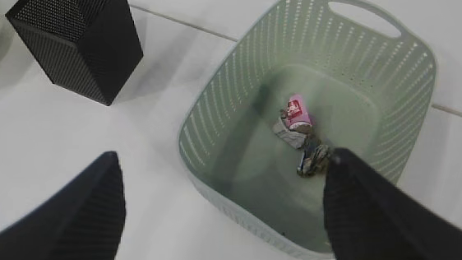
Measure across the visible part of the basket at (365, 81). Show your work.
Real size ≈ 16.0 cm
Edges: (229, 55), (396, 180)
Size in pixels = √((396 − 229)² + (180 − 55)²) = 209 px
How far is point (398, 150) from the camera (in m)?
0.328
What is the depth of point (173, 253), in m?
0.336
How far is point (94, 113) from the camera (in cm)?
41.0
